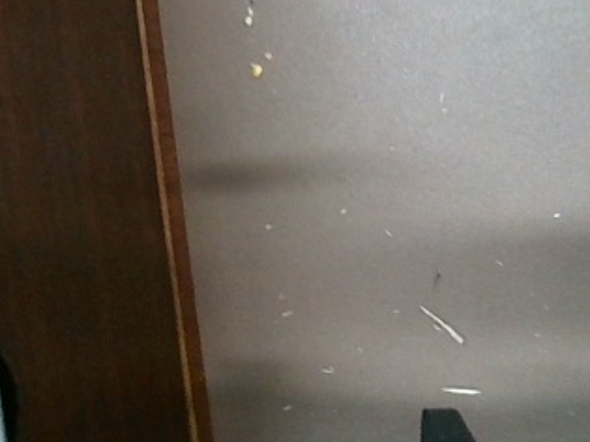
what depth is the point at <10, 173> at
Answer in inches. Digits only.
7.2
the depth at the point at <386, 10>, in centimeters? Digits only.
22.7
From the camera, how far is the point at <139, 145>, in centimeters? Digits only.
24.1
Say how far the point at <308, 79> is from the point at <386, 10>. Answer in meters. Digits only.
0.034
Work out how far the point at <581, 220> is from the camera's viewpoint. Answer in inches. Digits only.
8.7
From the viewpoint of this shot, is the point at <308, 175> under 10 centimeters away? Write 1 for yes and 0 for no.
0
